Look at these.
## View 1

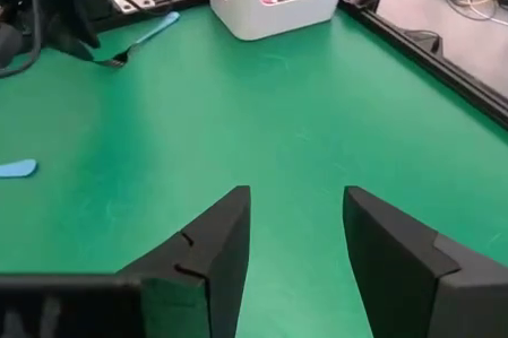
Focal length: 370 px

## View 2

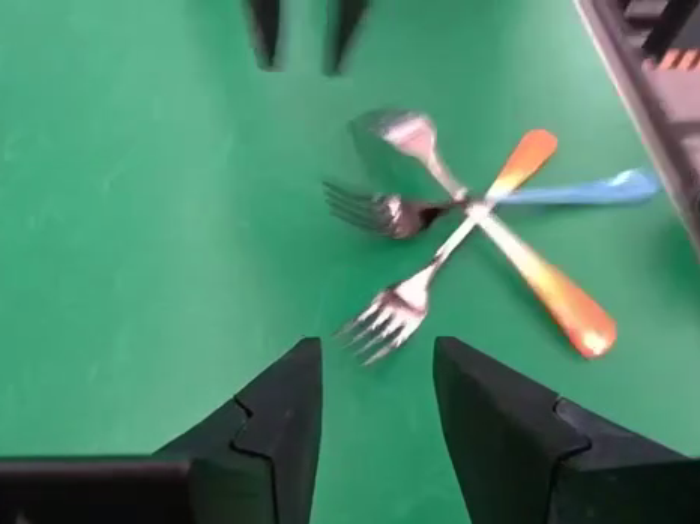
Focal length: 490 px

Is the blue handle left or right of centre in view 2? right
